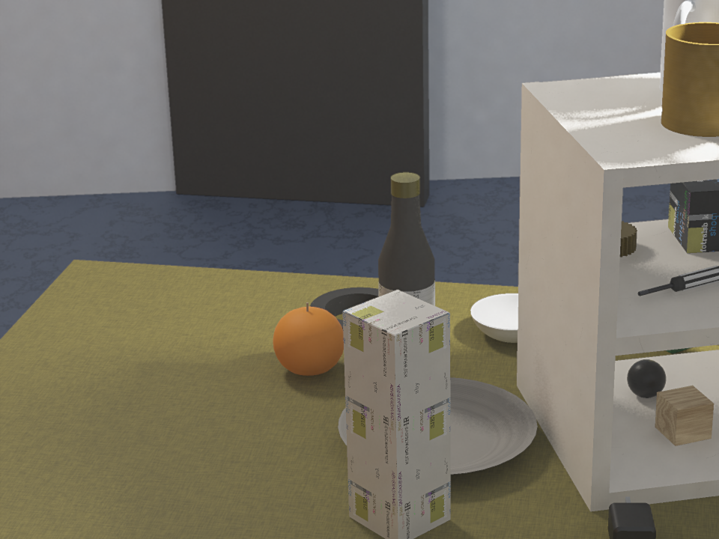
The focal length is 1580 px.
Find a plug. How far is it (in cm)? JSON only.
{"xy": [630, 520], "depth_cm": 139.6}
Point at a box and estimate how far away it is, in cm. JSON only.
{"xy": [398, 415], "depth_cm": 137.4}
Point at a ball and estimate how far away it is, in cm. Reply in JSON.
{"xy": [646, 378], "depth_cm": 161.2}
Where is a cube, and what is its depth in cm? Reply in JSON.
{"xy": [684, 415], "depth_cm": 153.3}
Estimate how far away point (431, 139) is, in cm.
492.1
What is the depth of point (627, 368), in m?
1.70
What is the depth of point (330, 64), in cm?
463.7
